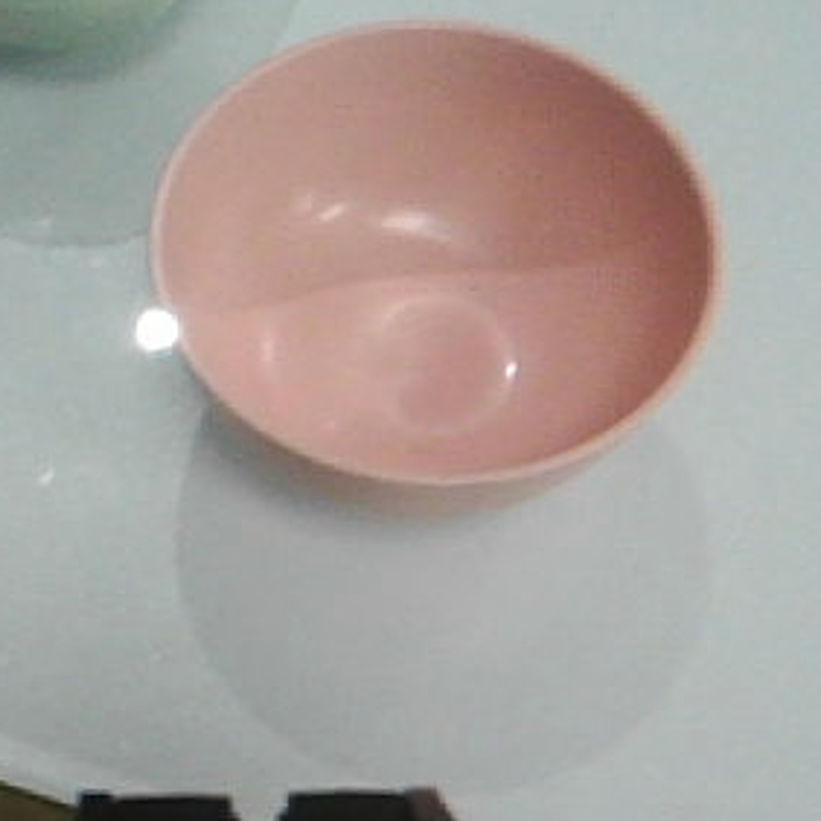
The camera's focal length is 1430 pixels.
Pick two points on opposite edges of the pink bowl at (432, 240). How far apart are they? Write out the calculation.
Real size ≈ 13.7 cm
Edges: (152, 254), (714, 254)
Size in the image = 714 - 152 = 562 px
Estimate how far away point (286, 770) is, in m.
0.344
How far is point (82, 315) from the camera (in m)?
0.404
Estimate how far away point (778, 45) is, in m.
0.447
